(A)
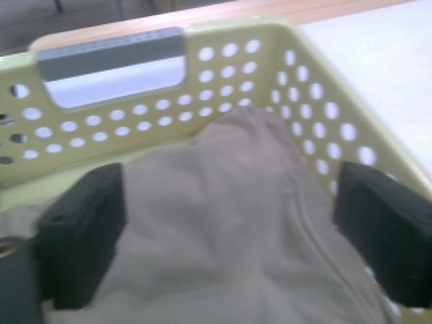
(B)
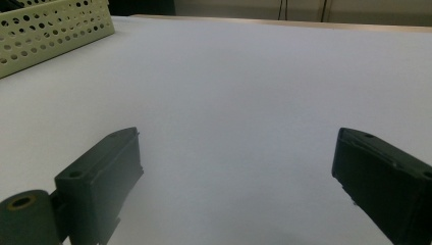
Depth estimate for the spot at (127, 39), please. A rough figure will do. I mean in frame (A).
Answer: approximately 15 centimeters
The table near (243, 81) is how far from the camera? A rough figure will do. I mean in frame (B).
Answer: approximately 26 centimeters
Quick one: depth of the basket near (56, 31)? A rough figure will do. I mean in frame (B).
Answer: approximately 38 centimeters
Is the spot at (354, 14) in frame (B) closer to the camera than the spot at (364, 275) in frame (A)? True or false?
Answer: false
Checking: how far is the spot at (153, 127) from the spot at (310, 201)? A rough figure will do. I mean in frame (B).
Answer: approximately 15 centimeters
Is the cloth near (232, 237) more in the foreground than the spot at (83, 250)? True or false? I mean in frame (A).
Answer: false
